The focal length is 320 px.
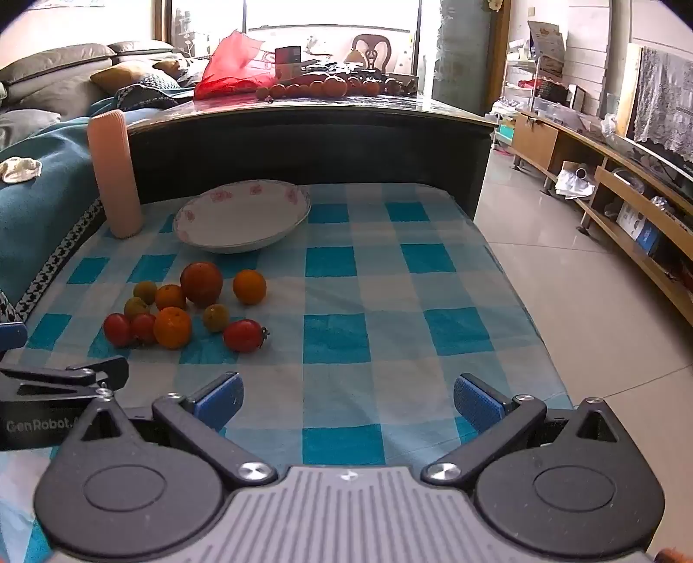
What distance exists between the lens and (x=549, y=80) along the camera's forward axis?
1234 mm

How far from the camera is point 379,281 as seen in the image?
1.049 feet

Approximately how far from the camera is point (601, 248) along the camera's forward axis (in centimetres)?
98.4

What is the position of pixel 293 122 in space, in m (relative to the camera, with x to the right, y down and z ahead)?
(-0.076, -0.247, 0.394)

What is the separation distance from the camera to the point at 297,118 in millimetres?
390

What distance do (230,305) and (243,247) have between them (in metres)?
0.063

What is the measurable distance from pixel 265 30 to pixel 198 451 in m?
3.836

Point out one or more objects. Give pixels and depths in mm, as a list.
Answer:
- tiled floor (585, 303): 745 mm

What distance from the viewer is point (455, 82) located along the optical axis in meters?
2.166

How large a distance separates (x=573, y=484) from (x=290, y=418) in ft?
0.625

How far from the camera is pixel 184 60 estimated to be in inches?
52.11

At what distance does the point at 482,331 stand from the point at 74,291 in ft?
1.487

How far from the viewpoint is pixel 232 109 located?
37.0 centimetres

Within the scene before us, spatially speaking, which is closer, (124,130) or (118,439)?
(118,439)

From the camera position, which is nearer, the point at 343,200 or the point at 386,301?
the point at 386,301

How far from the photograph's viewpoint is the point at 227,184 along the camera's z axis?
17.81 inches

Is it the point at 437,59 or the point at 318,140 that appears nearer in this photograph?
the point at 318,140

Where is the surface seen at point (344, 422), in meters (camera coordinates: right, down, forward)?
(-0.003, 0.082, 0.208)
